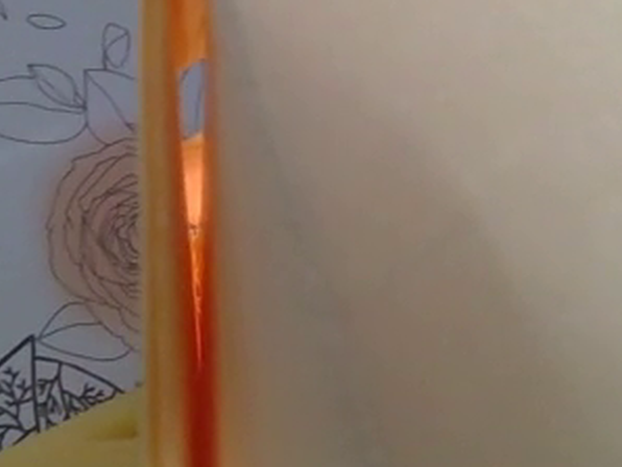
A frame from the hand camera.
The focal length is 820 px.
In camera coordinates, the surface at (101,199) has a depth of 14.8 cm.
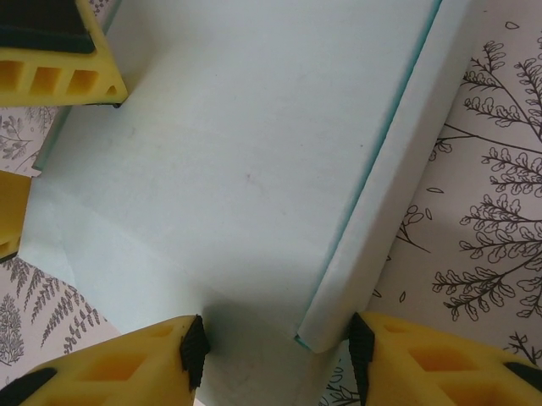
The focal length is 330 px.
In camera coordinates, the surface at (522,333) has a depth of 8.7 cm.
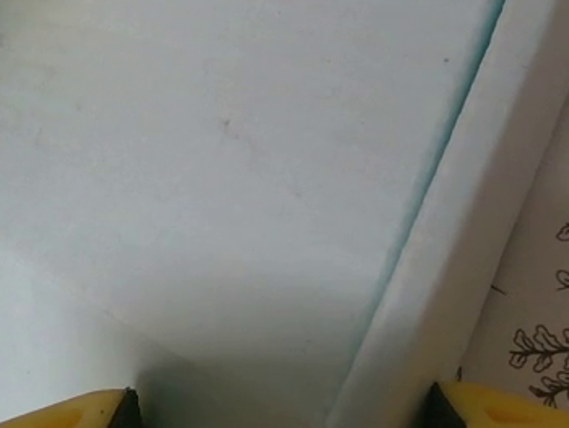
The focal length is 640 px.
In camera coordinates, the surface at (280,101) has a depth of 8.9 cm.
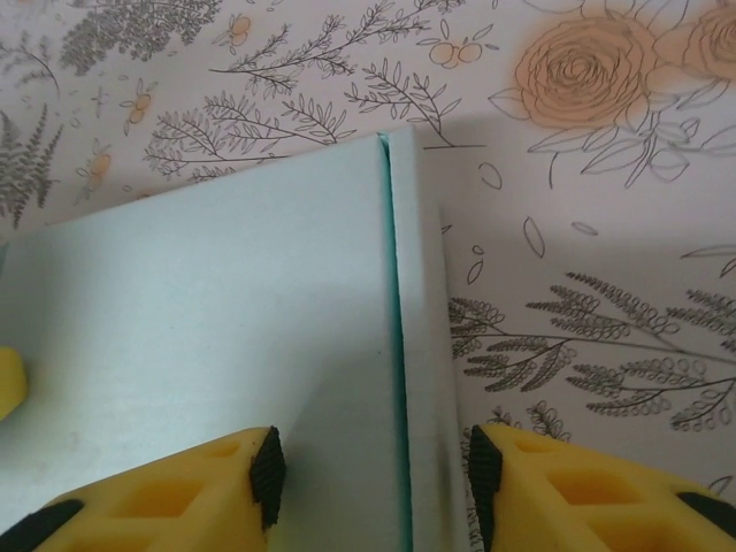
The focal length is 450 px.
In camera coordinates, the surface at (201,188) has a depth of 12.9 cm.
